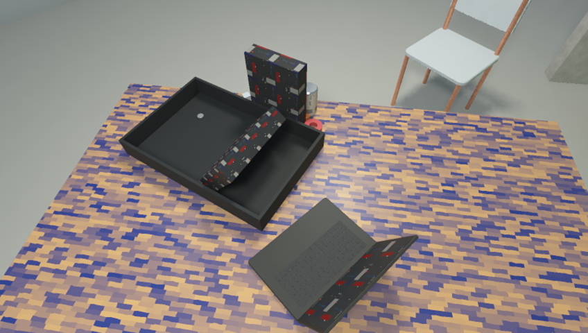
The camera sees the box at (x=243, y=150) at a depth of 995 mm.
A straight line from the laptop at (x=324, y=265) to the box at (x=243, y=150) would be 408 mm long.
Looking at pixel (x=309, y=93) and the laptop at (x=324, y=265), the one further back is pixel (x=309, y=93).
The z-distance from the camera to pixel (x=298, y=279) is 933 mm.
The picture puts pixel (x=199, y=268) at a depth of 969 mm.
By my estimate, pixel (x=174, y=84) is 2662 mm from the camera.
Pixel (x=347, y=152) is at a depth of 1216 mm.
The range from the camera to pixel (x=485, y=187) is 1120 mm.
